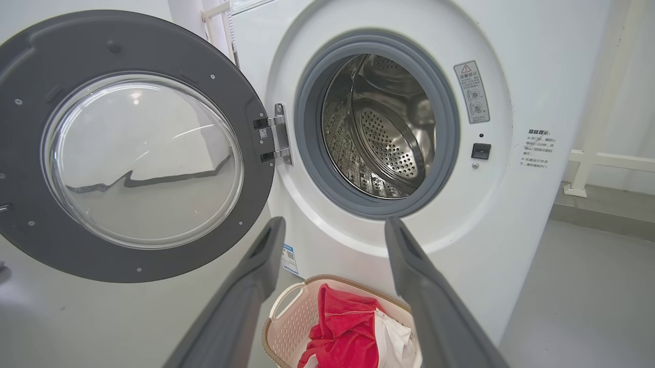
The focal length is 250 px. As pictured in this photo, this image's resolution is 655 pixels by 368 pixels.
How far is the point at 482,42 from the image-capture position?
0.946 feet

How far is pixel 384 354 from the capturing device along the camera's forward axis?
1.501 feet

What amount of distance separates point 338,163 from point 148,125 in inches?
14.51

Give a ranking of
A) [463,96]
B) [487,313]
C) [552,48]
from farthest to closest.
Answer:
1. [487,313]
2. [463,96]
3. [552,48]

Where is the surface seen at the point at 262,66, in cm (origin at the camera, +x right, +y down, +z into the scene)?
(-13.0, -28.2, 50.2)

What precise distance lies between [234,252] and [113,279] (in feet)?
1.688

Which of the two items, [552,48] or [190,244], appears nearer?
[552,48]

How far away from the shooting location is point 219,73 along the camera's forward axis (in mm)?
441

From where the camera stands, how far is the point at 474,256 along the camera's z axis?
39.3cm

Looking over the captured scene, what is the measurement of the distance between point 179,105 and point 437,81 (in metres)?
0.395

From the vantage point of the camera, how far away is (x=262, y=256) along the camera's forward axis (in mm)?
81

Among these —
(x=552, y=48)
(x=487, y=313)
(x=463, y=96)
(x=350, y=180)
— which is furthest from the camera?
(x=350, y=180)

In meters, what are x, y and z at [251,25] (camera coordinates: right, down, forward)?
(-0.145, -0.348, 0.475)

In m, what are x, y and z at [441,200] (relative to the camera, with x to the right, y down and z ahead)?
(0.188, -0.009, 0.410)

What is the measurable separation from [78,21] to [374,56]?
1.387ft

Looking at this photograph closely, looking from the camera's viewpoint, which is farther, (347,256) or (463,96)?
(347,256)

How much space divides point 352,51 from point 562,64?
273 millimetres

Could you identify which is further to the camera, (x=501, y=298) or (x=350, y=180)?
(x=350, y=180)

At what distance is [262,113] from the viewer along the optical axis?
1.685ft

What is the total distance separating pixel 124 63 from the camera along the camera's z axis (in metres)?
0.357

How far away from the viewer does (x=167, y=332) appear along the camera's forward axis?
665 mm

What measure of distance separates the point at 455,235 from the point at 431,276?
377 mm

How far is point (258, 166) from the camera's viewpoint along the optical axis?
53.8cm
